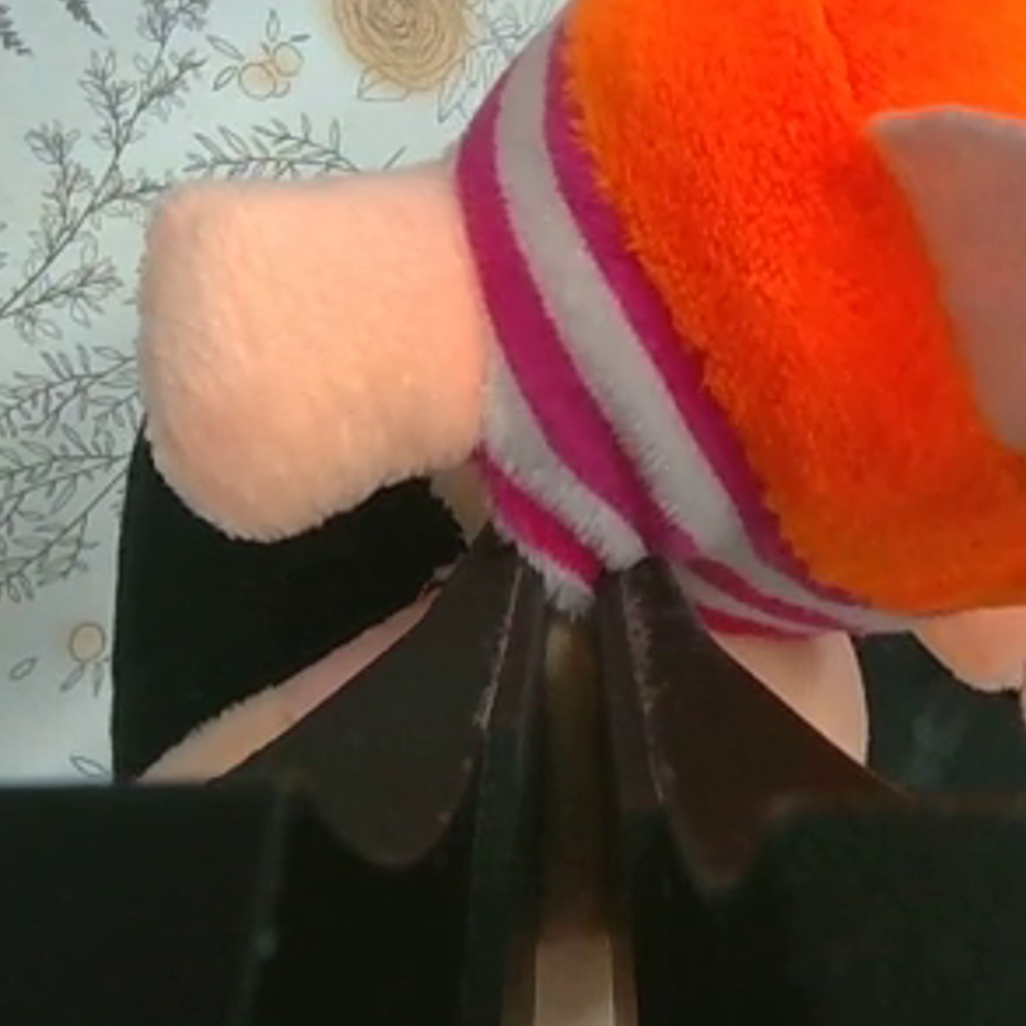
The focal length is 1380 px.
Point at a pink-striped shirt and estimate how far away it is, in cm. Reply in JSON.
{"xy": [607, 456], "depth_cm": 11.5}
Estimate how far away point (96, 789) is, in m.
0.035
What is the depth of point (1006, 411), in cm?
10.6
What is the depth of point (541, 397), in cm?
11.4
